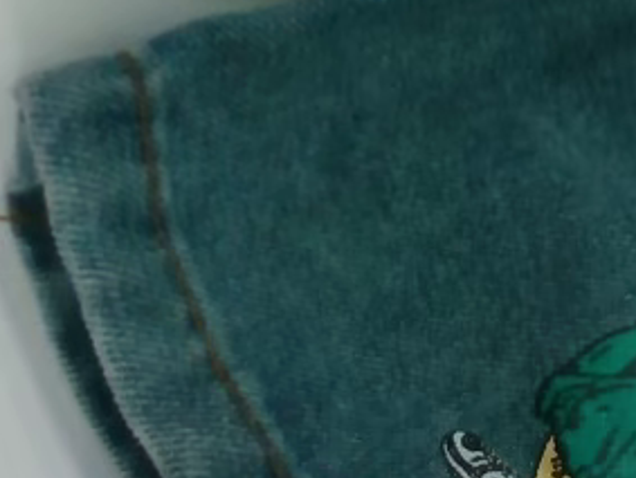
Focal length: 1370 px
please estimate depth for the printed leg at pixel column 189, row 348
I need it in millimetres. Return JSON. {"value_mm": 167}
i need the depth for the point at column 257, row 81
I need it in millimetres. Return JSON. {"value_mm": 180}
Camera distance of the point at column 405, row 106? I need it in millimetres. Return JSON. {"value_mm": 189}
